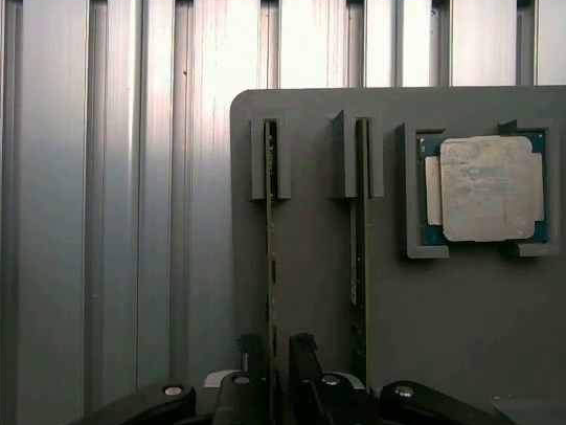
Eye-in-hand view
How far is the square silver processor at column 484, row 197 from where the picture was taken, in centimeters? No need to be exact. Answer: 17 cm
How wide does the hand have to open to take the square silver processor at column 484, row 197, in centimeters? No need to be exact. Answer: 5 cm
